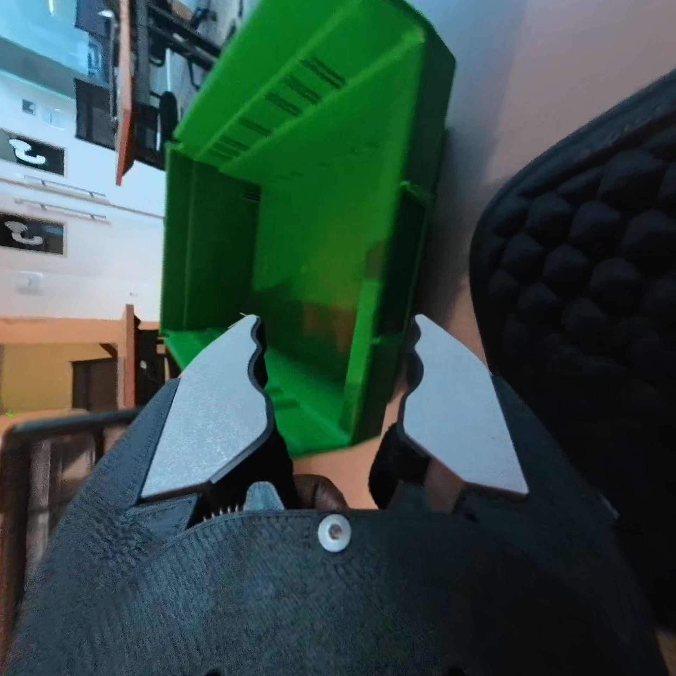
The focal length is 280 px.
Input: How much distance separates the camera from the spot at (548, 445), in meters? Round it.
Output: 0.07 meters
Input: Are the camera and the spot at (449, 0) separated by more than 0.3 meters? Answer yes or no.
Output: no
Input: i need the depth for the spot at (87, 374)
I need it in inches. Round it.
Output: 79 inches
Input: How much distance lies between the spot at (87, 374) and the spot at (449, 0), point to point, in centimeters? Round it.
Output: 263 centimeters
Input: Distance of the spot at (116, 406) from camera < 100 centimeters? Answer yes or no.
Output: no
